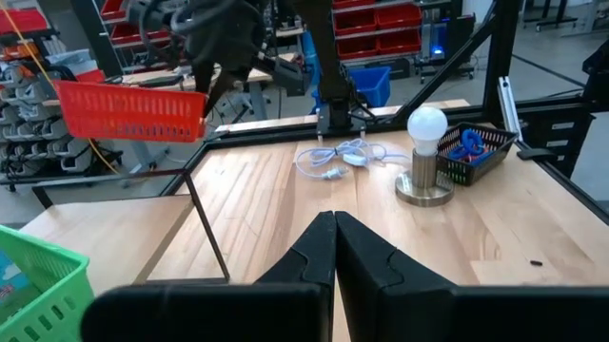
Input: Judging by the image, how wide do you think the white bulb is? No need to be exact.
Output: Approximately 55 mm
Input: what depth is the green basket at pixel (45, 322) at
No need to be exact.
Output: Approximately 191 mm
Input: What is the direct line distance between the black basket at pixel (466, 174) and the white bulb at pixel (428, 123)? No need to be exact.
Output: Approximately 129 mm
